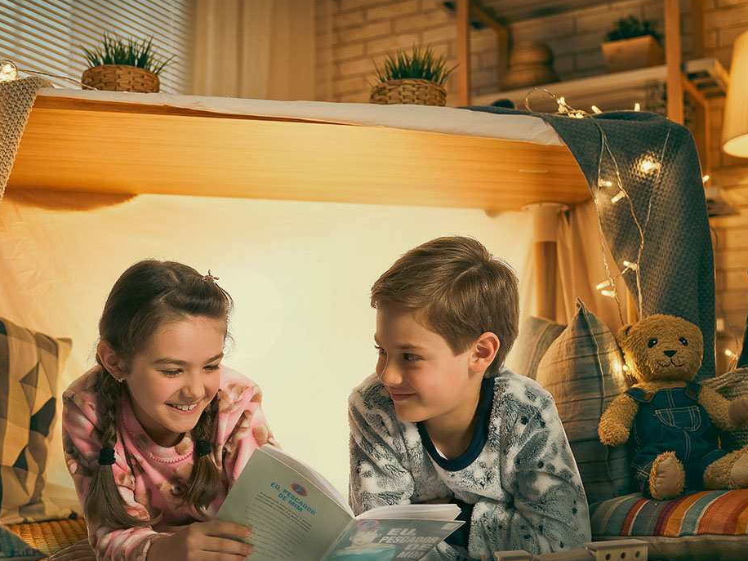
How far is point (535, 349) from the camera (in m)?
1.77
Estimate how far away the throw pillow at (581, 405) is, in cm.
136.9
